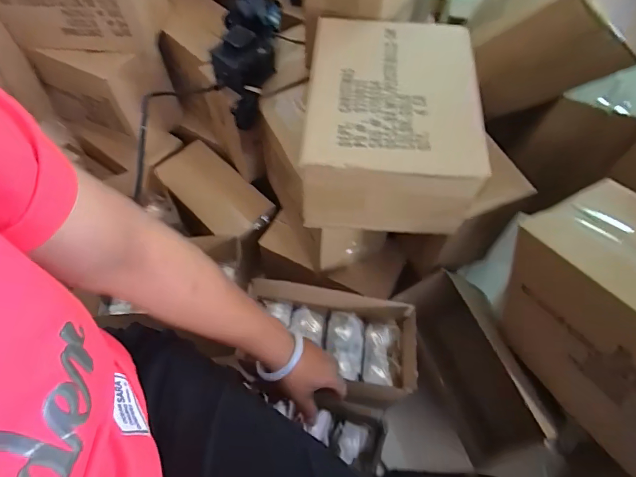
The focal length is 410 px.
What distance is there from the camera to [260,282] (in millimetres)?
602

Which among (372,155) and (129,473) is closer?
(129,473)

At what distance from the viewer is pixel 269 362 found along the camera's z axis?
437mm

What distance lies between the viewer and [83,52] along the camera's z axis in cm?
66.8

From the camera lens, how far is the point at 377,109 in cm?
44.3

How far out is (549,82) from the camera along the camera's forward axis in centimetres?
52.1

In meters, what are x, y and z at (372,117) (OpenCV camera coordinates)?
(0.056, -0.126, 0.437)

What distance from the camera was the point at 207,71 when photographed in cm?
65.5

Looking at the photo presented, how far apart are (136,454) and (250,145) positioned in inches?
20.70

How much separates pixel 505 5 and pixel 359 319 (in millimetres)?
476

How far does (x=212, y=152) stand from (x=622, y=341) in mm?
700

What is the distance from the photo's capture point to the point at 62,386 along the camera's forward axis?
168 millimetres

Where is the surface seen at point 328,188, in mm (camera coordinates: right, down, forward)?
(10, -53, 441)

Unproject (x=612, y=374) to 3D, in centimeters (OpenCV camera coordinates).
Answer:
(29.8, 13.8, 42.7)

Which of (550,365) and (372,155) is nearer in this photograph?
(372,155)

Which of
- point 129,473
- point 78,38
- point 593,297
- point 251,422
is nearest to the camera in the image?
point 129,473

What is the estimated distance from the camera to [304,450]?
318mm

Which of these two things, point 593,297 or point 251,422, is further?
point 593,297

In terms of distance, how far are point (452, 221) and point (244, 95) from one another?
349 millimetres

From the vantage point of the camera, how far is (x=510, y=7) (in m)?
0.547

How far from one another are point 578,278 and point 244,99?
47.2 centimetres

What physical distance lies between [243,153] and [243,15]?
212 millimetres

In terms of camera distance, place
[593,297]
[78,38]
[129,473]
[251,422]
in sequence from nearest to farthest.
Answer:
[129,473] → [251,422] → [593,297] → [78,38]
